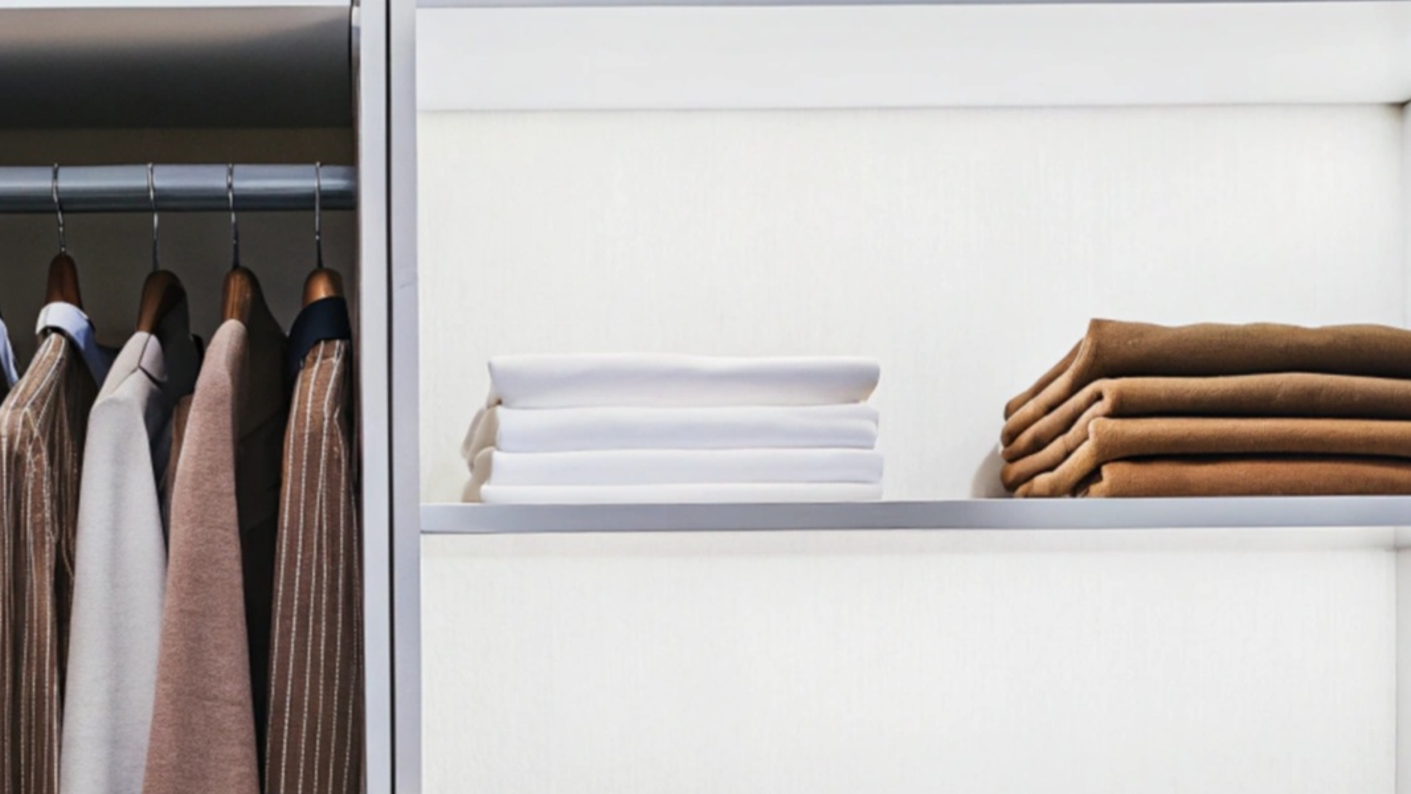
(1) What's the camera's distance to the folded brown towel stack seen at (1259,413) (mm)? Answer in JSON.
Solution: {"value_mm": 2019}
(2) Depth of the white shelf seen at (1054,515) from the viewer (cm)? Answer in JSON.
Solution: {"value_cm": 193}
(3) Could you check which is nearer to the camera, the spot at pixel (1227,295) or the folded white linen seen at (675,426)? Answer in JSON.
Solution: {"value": "folded white linen seen at (675,426)"}
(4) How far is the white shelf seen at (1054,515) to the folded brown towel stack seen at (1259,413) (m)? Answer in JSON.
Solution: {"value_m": 0.21}
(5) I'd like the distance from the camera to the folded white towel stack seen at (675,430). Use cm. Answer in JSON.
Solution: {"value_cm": 200}
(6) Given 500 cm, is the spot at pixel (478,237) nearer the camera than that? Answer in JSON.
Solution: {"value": true}
